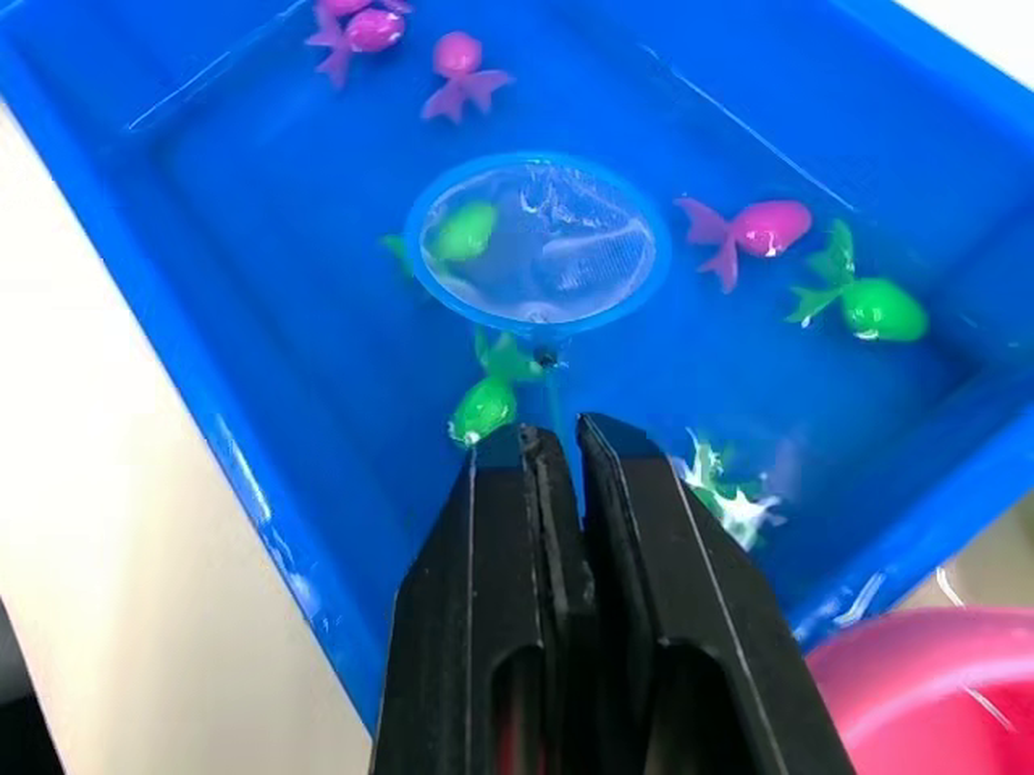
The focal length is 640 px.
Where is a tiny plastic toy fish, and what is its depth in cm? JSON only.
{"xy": [878, 307], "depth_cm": 18.0}
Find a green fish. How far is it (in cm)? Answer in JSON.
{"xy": [464, 234], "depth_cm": 17.9}
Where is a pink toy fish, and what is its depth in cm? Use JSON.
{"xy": [766, 226], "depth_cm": 19.2}
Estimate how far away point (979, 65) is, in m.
0.15
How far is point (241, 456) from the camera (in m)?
0.13
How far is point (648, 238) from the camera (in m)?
0.17
